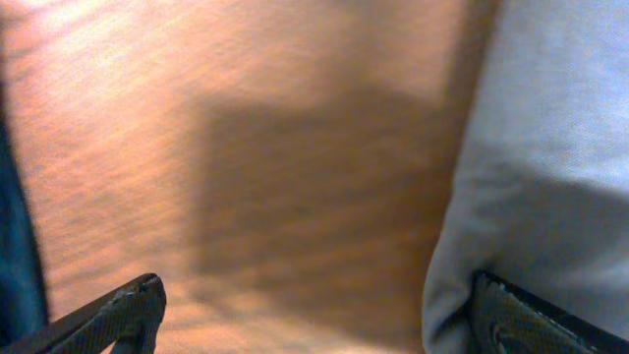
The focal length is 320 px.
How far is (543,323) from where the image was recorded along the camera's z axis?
0.066 meters

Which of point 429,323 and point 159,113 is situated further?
point 159,113

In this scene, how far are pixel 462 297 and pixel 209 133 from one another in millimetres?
107

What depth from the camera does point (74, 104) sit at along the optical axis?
0.152 meters

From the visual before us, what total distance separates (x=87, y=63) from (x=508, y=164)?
18.3cm

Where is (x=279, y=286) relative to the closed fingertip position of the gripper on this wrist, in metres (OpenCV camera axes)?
(-0.013, 0.006, 0.021)

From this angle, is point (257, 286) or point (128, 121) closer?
point (257, 286)

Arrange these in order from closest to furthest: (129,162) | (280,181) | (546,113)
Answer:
(546,113) → (280,181) → (129,162)

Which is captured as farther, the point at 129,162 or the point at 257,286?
the point at 129,162

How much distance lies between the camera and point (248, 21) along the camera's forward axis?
125 millimetres

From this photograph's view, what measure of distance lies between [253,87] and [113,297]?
0.272 feet

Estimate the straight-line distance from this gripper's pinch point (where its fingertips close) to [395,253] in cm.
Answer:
2.9

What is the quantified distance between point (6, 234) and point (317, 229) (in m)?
0.145

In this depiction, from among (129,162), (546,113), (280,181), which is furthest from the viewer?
(129,162)

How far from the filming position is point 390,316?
10.4 cm

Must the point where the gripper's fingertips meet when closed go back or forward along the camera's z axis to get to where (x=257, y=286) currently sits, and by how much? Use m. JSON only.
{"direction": "forward", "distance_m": 0.024}

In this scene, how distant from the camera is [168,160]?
13.4 cm

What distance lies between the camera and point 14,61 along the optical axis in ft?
0.546

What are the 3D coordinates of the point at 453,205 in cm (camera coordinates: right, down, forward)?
(4.2, 0.9, 9.9)

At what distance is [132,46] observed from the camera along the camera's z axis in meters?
0.143

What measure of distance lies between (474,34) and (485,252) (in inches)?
2.67

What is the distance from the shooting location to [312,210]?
0.114 m

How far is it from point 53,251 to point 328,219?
138 mm

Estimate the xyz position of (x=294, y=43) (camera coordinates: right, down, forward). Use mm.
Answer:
(-9, -50, 119)

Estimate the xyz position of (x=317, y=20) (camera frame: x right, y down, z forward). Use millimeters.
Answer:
(0, -58, 116)

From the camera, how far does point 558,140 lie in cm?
9.1

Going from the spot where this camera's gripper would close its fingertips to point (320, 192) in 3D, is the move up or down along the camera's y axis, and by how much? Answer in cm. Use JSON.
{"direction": "up", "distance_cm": 2.9}
